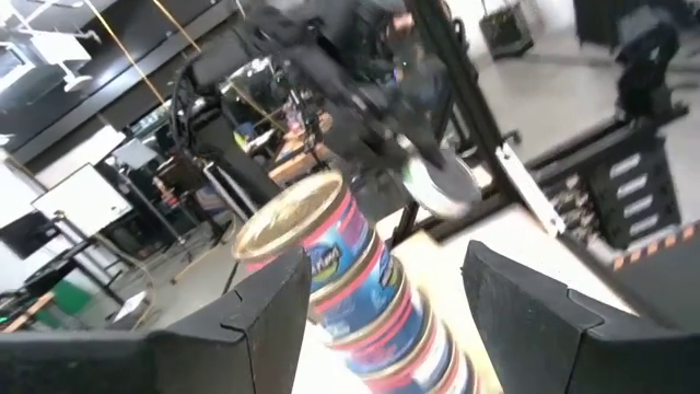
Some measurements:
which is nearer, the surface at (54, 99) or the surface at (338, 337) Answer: the surface at (338, 337)
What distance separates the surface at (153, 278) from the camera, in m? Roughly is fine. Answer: roughly 4.8 meters
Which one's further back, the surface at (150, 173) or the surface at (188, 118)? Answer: the surface at (150, 173)
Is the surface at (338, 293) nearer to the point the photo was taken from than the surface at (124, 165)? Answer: yes
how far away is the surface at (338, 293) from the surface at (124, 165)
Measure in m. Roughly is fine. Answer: roughly 5.2 meters
